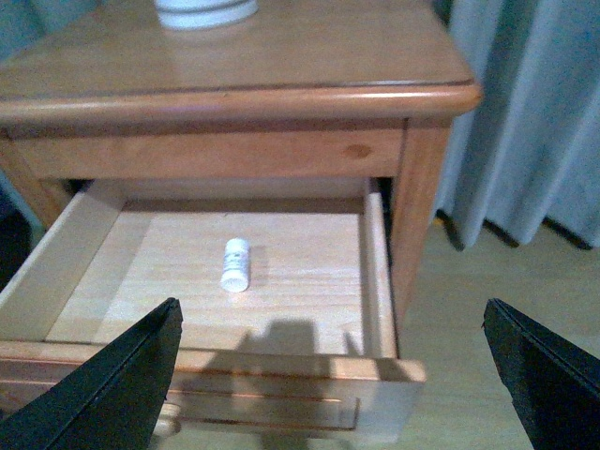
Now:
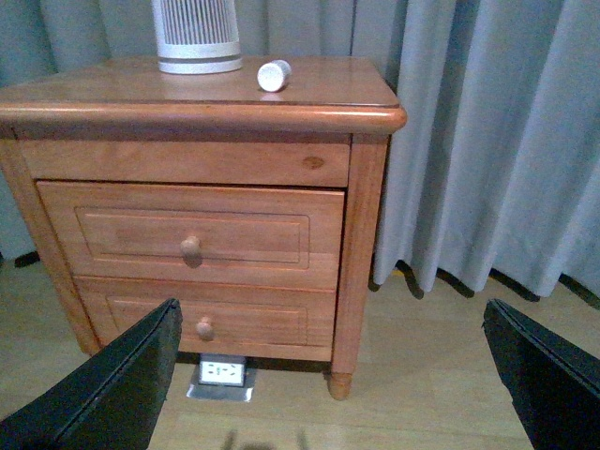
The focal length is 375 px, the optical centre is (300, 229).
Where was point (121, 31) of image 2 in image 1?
out of view
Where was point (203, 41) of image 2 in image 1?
out of view
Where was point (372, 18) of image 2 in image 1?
out of view
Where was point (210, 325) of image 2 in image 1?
hidden
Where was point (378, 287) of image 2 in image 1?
hidden
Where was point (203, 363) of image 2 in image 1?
hidden
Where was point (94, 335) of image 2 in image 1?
hidden
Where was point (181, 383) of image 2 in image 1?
hidden
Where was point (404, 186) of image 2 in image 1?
hidden
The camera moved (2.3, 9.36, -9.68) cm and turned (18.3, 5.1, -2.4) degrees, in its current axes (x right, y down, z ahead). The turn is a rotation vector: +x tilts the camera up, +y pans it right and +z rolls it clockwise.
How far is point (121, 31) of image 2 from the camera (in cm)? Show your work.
Match in image 1: out of view, so can't triangulate
Depth ≈ 71.5 cm
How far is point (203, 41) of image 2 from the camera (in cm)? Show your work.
Match in image 1: out of view, so can't triangulate
Depth ≈ 54.9 cm
